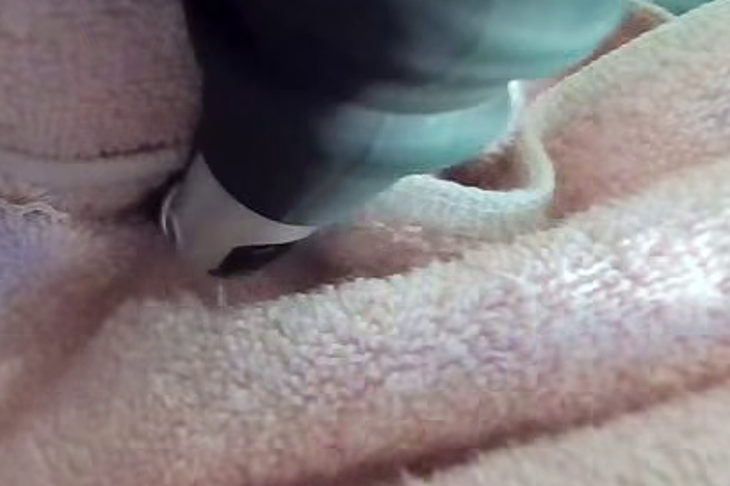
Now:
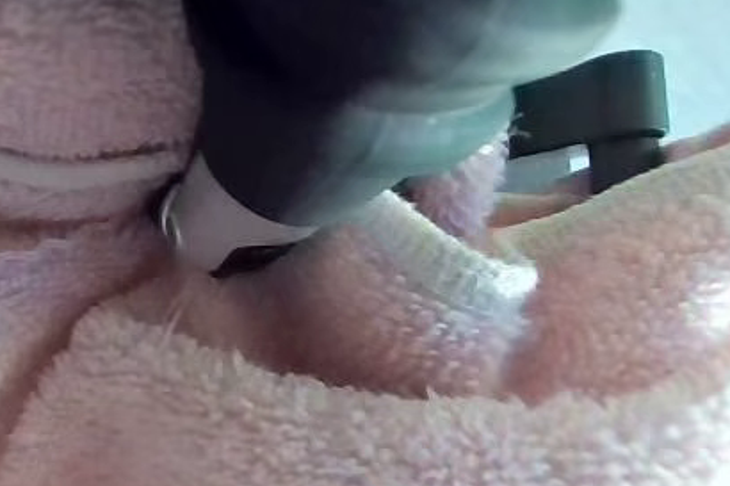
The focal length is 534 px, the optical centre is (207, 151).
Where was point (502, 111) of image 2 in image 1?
moved
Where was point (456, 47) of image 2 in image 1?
on the gripper
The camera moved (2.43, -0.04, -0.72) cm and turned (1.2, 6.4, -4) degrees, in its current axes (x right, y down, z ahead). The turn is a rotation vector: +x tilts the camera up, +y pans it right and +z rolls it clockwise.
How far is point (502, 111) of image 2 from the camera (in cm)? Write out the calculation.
Same point in image 1: it moved, so can't triangulate
Depth ≈ 8.3 cm
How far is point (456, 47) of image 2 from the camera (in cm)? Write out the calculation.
Same point in image 1: it moves with the camera, so can't triangulate
Depth ≈ 6.9 cm
